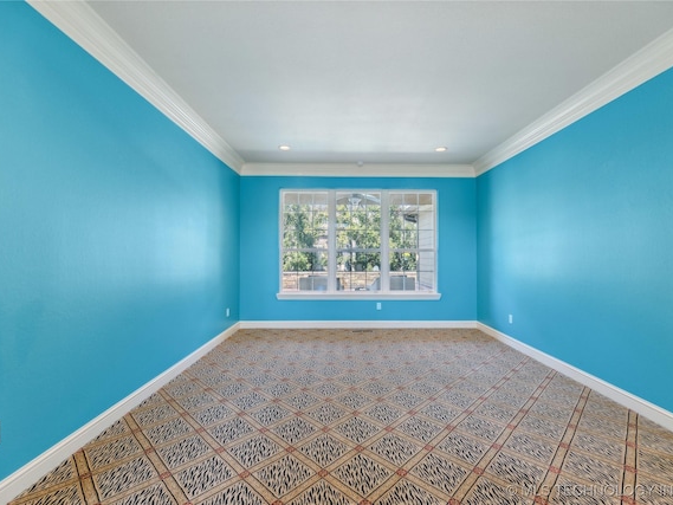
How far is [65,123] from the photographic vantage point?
6.07 ft

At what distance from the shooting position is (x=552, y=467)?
1717mm

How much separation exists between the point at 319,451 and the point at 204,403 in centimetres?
118

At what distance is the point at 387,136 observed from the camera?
376cm

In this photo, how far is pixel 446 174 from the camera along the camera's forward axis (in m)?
5.02

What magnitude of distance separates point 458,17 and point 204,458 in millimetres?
3151

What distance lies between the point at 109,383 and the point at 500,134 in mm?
4658

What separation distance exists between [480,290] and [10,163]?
5.35 meters

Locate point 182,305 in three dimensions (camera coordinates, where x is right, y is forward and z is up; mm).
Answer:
(-1623, 3209, -564)

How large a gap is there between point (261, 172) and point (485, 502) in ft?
15.8

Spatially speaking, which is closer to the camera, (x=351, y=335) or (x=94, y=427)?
(x=94, y=427)

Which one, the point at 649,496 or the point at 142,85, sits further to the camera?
the point at 142,85

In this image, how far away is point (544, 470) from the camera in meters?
1.70

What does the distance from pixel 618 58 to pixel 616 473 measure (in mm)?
2843

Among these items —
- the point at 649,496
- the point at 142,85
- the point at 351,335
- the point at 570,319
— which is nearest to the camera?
the point at 649,496

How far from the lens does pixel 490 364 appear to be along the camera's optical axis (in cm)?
338

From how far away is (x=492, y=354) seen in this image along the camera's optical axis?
147 inches

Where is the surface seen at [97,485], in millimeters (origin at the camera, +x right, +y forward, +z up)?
(-1284, 1645, -1256)

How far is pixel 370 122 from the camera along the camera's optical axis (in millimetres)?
3349

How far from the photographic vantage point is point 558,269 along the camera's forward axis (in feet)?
10.3

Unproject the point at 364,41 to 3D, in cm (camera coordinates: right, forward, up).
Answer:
(20, 207, 146)

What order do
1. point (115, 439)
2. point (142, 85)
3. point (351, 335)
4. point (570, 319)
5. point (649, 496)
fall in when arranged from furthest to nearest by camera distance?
point (351, 335) → point (570, 319) → point (142, 85) → point (115, 439) → point (649, 496)
